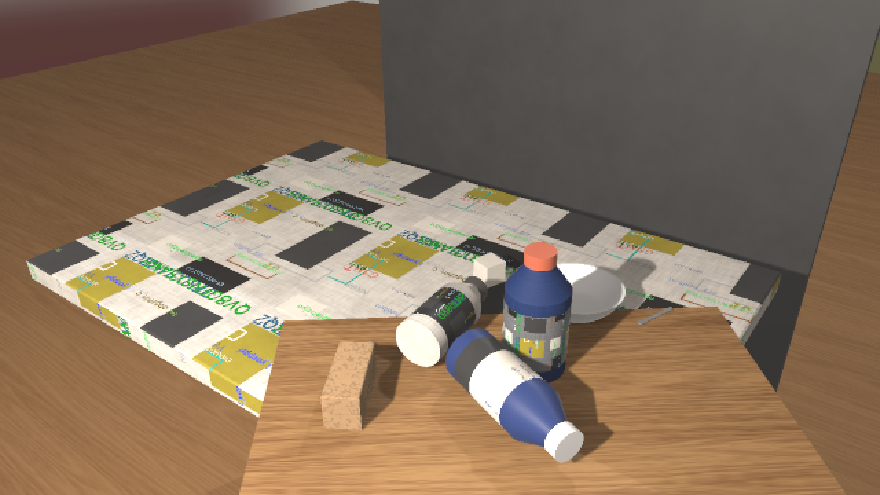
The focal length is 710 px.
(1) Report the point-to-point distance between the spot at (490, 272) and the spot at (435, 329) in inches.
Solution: about 6in
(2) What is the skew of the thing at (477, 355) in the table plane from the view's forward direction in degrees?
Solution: about 31°
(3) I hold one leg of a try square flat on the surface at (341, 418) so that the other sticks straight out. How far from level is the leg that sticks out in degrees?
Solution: about 0°
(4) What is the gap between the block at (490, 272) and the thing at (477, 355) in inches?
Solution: about 6in
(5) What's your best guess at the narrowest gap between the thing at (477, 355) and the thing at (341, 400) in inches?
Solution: about 3in
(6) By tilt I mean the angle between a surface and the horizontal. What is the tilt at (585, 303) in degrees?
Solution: about 1°
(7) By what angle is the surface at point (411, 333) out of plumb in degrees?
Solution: about 0°
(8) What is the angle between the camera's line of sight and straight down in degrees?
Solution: about 61°
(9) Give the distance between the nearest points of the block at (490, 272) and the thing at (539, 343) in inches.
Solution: about 4in
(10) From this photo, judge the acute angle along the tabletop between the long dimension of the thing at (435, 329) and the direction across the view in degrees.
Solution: about 59°
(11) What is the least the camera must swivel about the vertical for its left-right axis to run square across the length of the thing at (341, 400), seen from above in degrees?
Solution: about 5°
